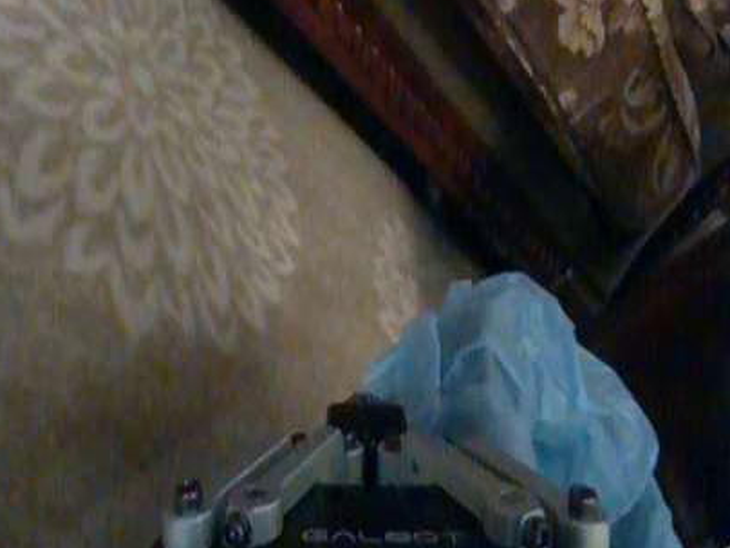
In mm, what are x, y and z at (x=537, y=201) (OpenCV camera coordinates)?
(330, -105, 1147)

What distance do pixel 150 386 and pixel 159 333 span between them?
0.040 m

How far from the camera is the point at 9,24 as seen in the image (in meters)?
0.457

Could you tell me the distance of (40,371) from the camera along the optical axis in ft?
1.218

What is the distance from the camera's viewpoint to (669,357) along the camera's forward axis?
0.742 metres

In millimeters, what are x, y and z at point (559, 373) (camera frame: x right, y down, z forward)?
(94, 36, 295)

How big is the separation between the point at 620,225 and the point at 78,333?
97.6 cm

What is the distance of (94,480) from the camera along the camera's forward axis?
14.76 inches

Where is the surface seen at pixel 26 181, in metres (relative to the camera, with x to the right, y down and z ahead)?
(-0.248, -0.050, 0.416)

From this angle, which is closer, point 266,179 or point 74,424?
point 74,424

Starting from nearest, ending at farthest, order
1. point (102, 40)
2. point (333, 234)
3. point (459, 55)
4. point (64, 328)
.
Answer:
point (64, 328), point (102, 40), point (333, 234), point (459, 55)

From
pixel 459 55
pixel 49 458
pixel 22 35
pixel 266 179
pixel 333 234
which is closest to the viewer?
pixel 49 458

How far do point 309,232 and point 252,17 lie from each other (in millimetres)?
285

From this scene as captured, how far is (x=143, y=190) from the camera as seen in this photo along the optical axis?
51.6 centimetres

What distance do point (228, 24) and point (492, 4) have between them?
347 millimetres

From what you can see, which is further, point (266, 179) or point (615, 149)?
point (615, 149)

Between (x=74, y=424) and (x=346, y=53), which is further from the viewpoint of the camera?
(x=346, y=53)

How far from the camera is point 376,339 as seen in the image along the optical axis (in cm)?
77.8

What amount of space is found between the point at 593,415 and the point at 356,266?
525mm

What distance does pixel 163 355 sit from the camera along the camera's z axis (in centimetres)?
46.3

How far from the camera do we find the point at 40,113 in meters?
0.450

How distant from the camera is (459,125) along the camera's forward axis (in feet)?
3.163

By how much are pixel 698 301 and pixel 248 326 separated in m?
0.501
